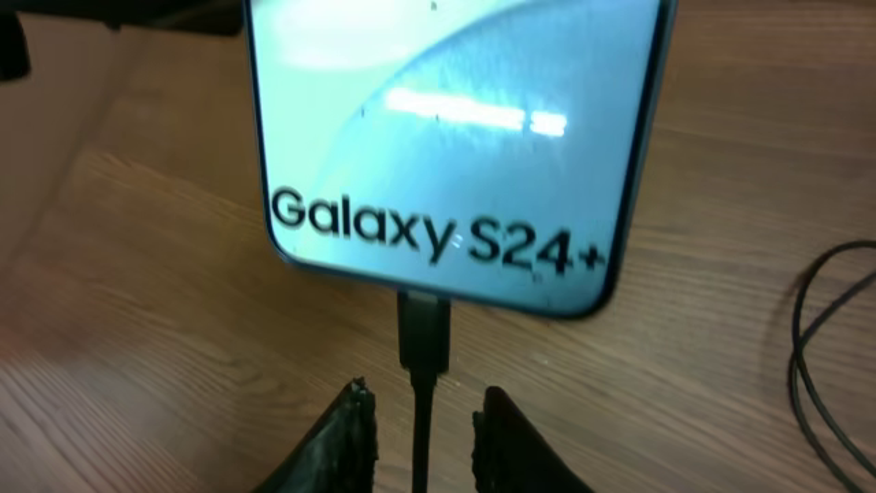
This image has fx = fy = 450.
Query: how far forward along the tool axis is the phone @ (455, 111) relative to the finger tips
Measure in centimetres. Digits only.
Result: 0.7
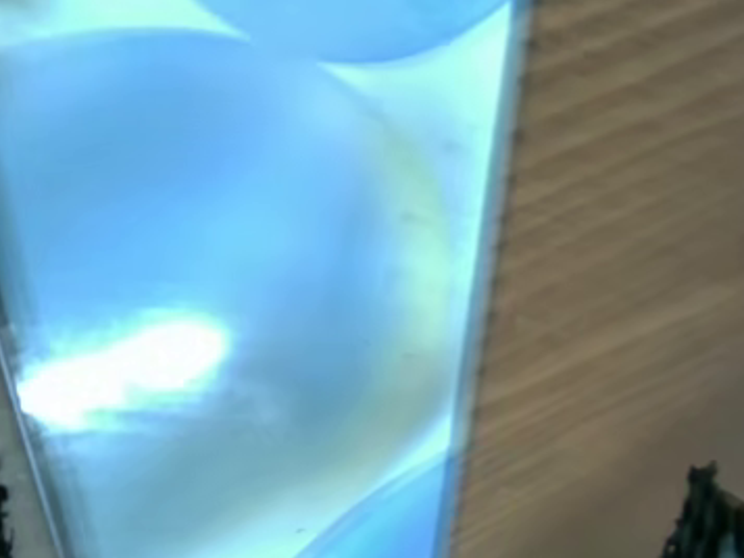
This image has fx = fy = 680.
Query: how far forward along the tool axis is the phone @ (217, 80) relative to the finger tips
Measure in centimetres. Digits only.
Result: 1.5
